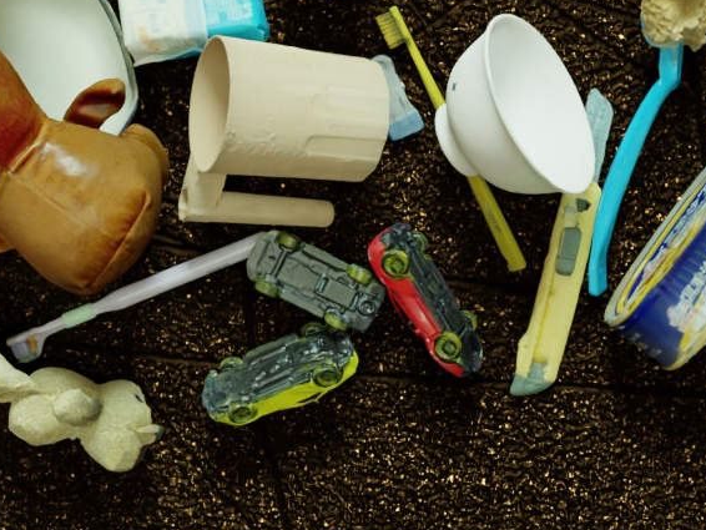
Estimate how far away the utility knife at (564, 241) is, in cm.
74.8
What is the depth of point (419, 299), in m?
0.719
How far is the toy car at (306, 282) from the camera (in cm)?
74.3
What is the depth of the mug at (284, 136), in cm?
71.3
